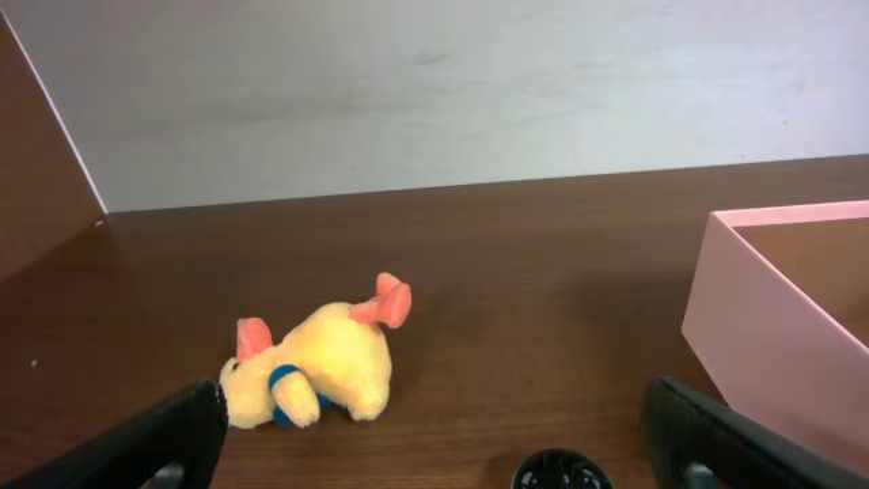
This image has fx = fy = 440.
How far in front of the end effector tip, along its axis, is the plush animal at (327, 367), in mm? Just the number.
149

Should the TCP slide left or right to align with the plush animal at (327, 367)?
left

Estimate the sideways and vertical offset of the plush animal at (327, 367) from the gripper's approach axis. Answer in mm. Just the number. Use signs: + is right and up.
-69, -122

